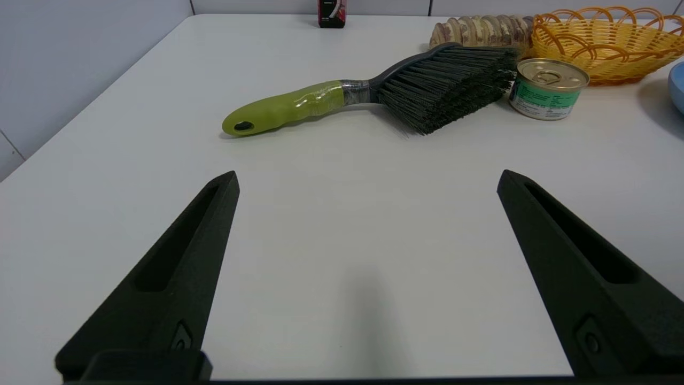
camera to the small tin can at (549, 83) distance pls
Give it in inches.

13.0 inches

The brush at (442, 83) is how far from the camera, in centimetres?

30.3 centimetres

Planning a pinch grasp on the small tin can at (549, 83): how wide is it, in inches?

2.3 inches

